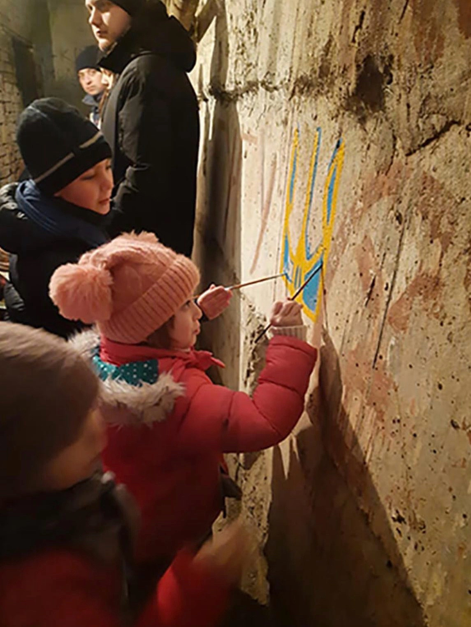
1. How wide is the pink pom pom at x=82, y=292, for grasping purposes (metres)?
0.12
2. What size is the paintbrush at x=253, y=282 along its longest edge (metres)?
0.18
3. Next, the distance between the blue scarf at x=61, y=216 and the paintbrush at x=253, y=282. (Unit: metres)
0.51
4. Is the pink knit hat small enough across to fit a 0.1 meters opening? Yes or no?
No
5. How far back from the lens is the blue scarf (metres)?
1.72
